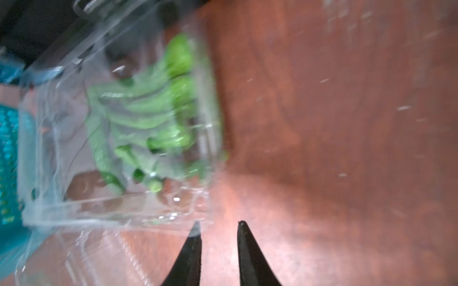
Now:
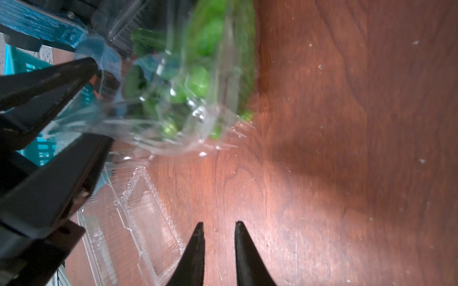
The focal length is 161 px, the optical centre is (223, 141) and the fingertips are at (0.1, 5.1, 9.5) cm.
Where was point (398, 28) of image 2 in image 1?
[311, 69]
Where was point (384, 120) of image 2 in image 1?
[312, 142]
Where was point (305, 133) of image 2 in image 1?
[255, 156]
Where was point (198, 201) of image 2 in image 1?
[163, 234]
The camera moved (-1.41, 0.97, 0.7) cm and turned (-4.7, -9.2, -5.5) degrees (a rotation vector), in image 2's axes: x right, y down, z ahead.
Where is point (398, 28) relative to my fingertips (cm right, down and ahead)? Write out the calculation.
In image 1: (311, 69)
Lens distortion: small
With the camera's turn undone = (311, 69) rotated by (4.7, 9.2, 5.5) degrees = (362, 54)
Shift in x = 362 - 398 = -36 px
Pixels from centre = 362 - 223 = 139 px
Depth = (focal length × move right - pixels from centre × move ahead) / shift = (161 × (-1.41) - 139 × 0.7) / (-36) = (-227.01 - 97.3) / (-36) = -324.31 / (-36) = 9.0 cm
Right of the camera ≈ 9.8 cm
Down from the camera ≈ -5.9 cm
From the fingertips = (right, down, depth) - fingertips = (9.8, -5.9, 9.0) - (0.1, 5.1, 9.5) = (9.7, -11.0, -0.5) cm
Between the fingers? no
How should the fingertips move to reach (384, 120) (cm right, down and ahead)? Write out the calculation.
In image 1: (312, 142)
Lens distortion: small
With the camera's turn undone = (312, 142) rotated by (4.7, 9.2, 5.5) degrees = (350, 139)
Shift in x = 350 - 384 = -34 px
Pixels from centre = 350 - 223 = 127 px
Depth = (focal length × move right - pixels from centre × move ahead) / shift = (161 × (-1.41) - 127 × 0.7) / (-34) = (-227.01 - 88.9) / (-34) = -315.91 / (-34) = 9.3 cm
Right of the camera = (x - centre x) × depth / focal length = (384 - 223) × 9.3 / 161 = 9.3 cm
Down from the camera = (y - centre y) × depth / focal length = (120 - 141) × 9.3 / 161 = -1.2 cm
From the fingertips = (right, down, depth) - fingertips = (9.3, -1.2, 9.3) - (0.1, 5.1, 9.5) = (9.2, -6.3, -0.2) cm
Between the fingers? no
